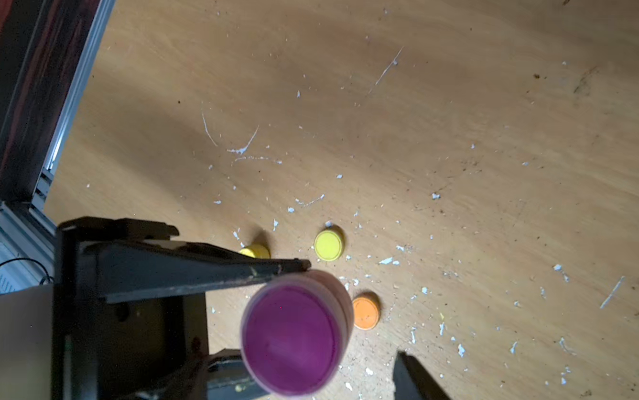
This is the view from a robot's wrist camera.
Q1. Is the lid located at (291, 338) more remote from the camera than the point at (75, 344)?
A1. no

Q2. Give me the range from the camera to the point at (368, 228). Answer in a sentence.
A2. That's 35.9 centimetres.

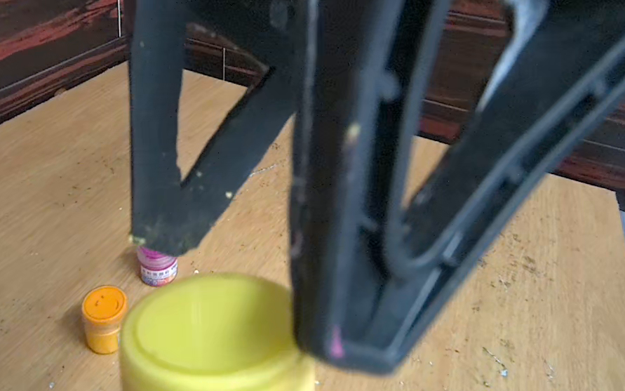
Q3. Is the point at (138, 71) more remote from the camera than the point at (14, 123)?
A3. no

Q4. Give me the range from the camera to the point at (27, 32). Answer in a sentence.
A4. That's 53.3 centimetres.

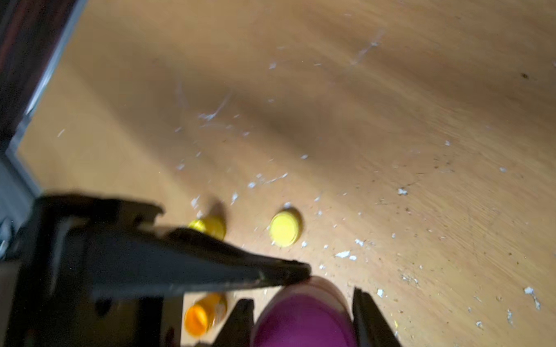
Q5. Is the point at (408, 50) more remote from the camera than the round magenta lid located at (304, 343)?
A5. yes

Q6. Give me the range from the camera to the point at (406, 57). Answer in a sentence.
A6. That's 25.1 centimetres.

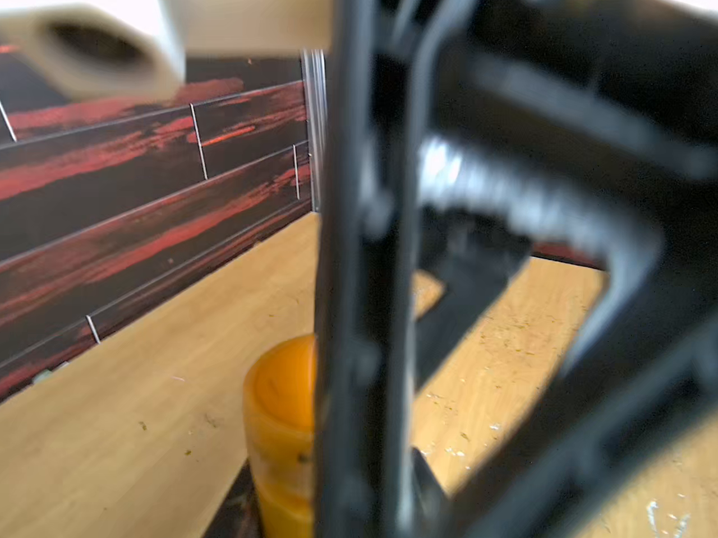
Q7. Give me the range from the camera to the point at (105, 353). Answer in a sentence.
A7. That's 47.3 centimetres.

